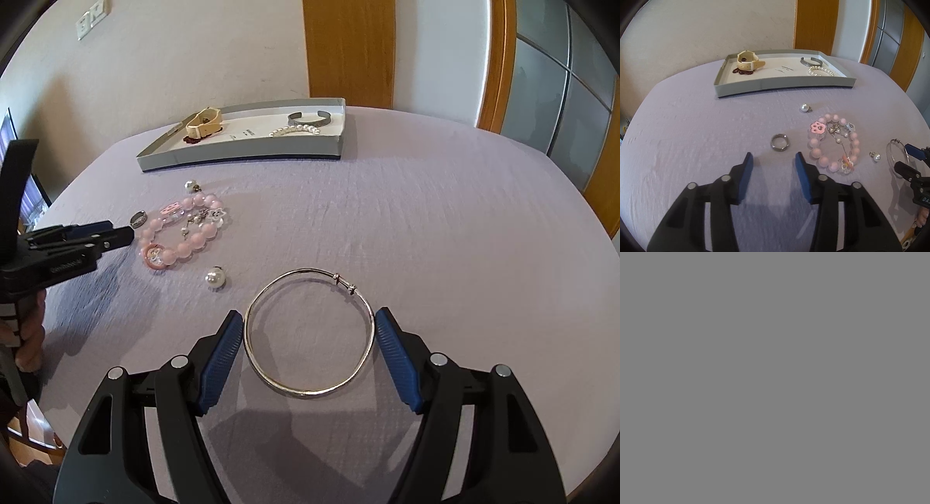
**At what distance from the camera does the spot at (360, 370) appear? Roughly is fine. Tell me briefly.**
Depth: 111 millimeters.

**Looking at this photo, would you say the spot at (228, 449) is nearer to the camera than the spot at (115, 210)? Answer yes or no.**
Yes

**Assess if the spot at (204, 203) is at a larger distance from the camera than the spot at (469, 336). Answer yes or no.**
Yes

